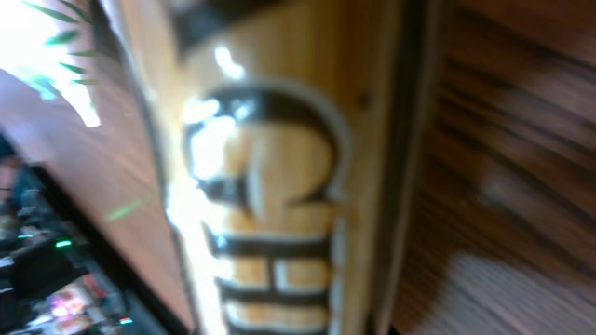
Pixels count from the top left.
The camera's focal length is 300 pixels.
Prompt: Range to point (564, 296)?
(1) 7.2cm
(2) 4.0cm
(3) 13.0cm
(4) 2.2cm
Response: 1

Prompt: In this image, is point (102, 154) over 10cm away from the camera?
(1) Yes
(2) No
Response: 1

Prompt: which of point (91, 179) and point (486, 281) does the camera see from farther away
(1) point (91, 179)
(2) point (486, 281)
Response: 1

